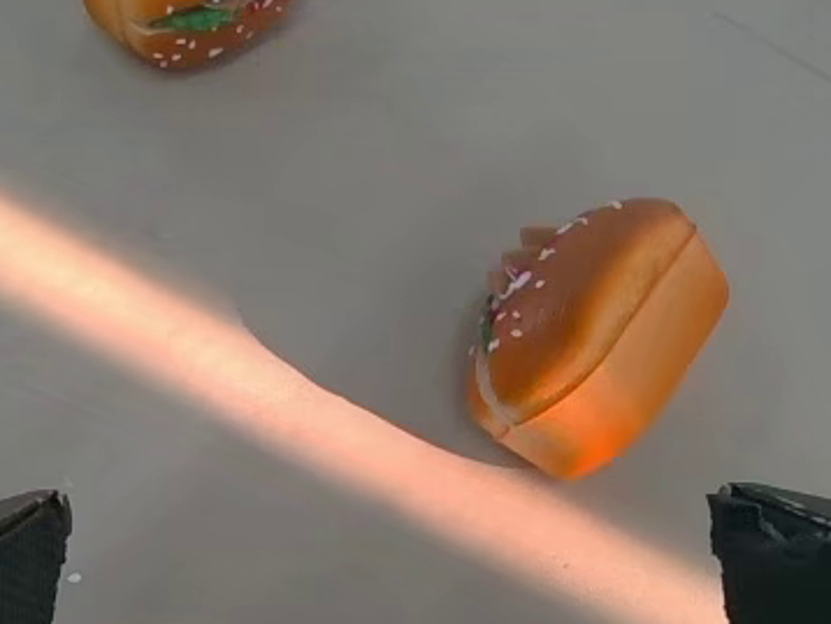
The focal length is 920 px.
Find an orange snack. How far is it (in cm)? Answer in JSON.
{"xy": [607, 302], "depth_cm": 20.6}
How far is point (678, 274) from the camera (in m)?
0.219
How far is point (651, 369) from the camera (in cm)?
21.6
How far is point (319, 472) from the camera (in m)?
0.213
